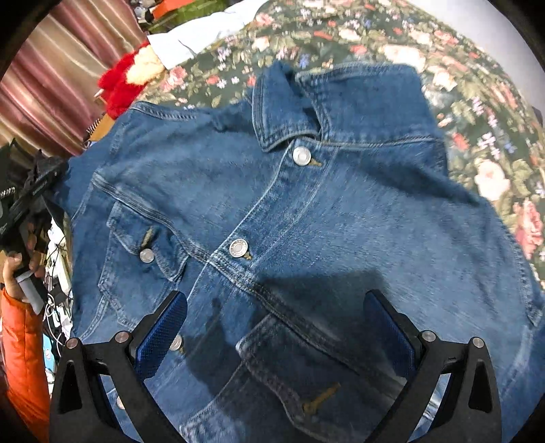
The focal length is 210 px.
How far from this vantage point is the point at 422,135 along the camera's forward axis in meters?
0.116

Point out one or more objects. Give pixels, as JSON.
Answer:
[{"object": "bed", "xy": [477, 102]}]

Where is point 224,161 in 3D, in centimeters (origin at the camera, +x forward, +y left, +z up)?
(20.1, 5.0, 7.0)

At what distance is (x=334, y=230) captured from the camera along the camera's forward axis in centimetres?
14.7

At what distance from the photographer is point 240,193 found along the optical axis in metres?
0.187

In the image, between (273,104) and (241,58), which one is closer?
(273,104)

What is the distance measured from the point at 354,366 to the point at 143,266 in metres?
0.228

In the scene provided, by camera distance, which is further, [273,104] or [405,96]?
[273,104]

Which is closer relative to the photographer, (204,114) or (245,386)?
(245,386)

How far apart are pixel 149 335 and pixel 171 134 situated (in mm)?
226

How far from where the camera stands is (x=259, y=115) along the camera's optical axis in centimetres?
18.1

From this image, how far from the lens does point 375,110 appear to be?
13.6 cm

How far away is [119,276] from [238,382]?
0.655 ft

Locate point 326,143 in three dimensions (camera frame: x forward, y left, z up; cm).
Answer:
(17.0, -4.6, 7.6)

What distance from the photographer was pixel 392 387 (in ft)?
0.266

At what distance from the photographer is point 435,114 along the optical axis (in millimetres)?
134

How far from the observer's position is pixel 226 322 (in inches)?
5.48

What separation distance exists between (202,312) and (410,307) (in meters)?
0.151
